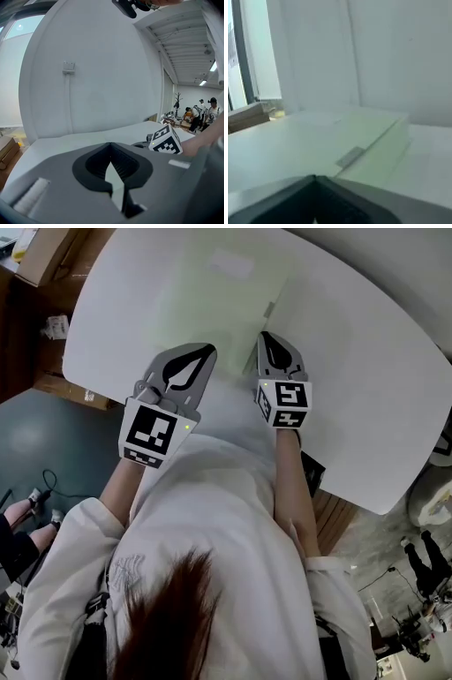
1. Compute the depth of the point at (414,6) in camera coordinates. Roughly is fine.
That's 326mm.
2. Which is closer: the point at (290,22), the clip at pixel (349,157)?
Should be the clip at pixel (349,157).
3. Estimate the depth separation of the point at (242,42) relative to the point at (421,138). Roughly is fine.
Roughly 995mm.
